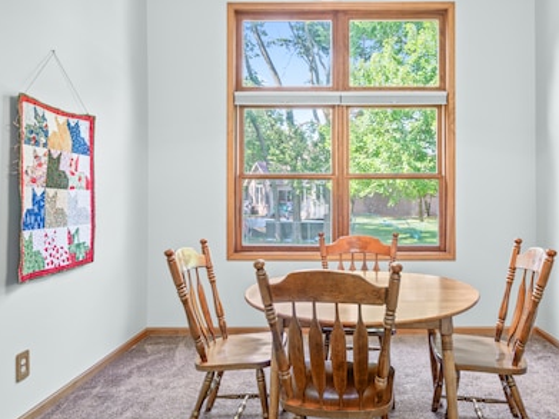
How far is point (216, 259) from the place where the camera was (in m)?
3.73

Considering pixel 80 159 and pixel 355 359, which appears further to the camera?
pixel 80 159

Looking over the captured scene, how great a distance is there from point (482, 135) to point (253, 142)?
1.82m

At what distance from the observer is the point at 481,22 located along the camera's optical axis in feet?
11.6

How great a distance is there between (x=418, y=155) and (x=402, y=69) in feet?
2.31

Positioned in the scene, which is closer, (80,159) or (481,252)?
(80,159)

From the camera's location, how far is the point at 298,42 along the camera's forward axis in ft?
12.7

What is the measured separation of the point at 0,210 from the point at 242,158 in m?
1.94

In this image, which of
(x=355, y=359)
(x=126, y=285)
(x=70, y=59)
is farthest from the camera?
(x=126, y=285)

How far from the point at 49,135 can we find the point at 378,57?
8.10ft

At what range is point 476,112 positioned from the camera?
11.6ft

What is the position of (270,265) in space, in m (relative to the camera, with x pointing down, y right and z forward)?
(0.44, -0.06, 3.72)

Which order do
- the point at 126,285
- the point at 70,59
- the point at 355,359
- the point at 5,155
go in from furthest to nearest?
the point at 126,285 > the point at 70,59 > the point at 5,155 > the point at 355,359

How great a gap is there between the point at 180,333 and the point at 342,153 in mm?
1909

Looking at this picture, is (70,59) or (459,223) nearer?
(70,59)

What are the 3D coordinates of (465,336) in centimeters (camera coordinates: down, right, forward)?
(62, 91, 219)

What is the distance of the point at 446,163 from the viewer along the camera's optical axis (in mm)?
3625

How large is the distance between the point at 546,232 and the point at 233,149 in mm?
2475

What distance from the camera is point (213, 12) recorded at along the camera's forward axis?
3.79 meters

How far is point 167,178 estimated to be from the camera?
12.5 feet

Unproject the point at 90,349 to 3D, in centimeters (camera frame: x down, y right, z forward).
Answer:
(85, -112, 296)

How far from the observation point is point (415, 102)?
11.8 ft

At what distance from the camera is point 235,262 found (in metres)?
3.73
